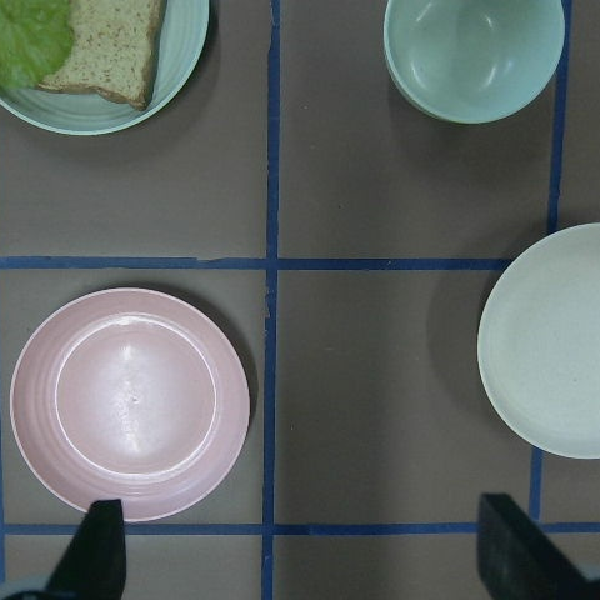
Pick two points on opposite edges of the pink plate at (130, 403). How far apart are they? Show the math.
True size ~ 20.8 cm
Edges: (12, 375), (247, 431)
Size in the image = sqrt((247 - 12)**2 + (431 - 375)**2) = 242 px
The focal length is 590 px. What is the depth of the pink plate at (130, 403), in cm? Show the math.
Depth = focal length * true size / size in the image = 590 * 20.8 / 242 = 50.7 cm
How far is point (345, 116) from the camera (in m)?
0.49
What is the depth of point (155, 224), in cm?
50.1
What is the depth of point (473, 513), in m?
0.54
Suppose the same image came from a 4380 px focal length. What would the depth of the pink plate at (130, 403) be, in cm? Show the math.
Depth = focal length * true size / size in the image = 4380 * 20.8 / 242 = 376.5 cm
